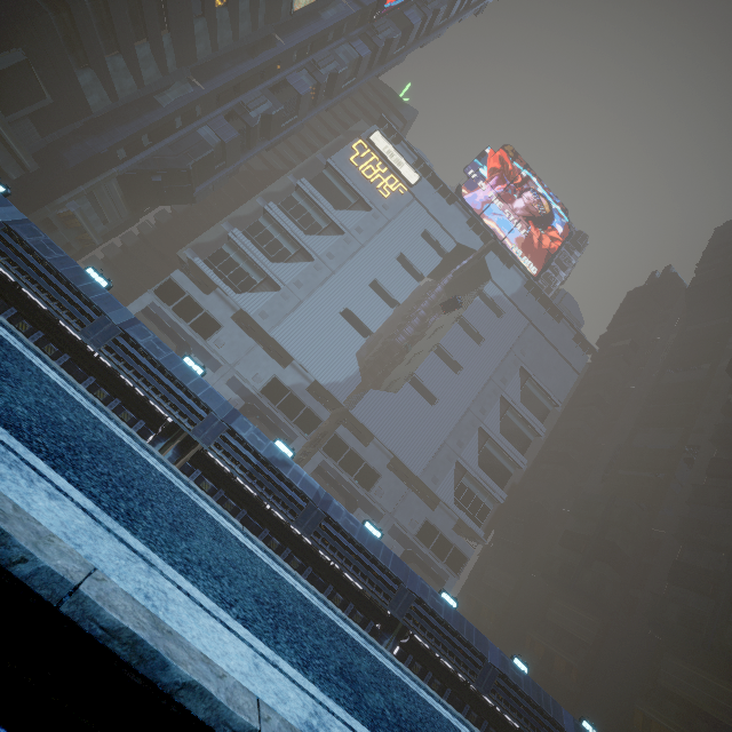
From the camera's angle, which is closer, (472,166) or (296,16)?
(296,16)

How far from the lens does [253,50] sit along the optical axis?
40.7m

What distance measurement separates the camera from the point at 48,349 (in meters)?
15.0

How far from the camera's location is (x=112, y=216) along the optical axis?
40.4m

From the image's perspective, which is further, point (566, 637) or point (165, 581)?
point (566, 637)

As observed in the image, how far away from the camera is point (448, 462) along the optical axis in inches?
1889

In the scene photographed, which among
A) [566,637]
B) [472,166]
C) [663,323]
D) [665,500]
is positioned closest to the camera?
[566,637]

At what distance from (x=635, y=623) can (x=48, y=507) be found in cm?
4948

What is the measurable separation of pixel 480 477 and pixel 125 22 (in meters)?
58.5

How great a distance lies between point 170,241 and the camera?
55.4 meters

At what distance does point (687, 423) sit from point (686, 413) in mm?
1760

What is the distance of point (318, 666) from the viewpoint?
3.56 metres

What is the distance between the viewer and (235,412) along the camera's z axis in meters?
17.0

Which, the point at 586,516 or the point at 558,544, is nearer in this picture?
the point at 586,516

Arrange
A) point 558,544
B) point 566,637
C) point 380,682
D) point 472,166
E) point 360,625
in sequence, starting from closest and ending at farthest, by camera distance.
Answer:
point 380,682, point 360,625, point 566,637, point 558,544, point 472,166

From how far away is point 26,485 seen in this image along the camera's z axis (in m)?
2.33

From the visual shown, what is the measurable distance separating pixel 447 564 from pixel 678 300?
208 ft

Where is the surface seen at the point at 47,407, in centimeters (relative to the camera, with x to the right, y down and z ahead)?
(-342, 45, 393)

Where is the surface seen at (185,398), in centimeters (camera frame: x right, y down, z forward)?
(-781, 141, 1588)

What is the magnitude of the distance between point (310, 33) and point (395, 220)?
2333 cm

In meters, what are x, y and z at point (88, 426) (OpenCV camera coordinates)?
(-3.44, 0.74, 4.54)

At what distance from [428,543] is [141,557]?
4838 centimetres

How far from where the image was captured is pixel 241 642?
9.04 ft
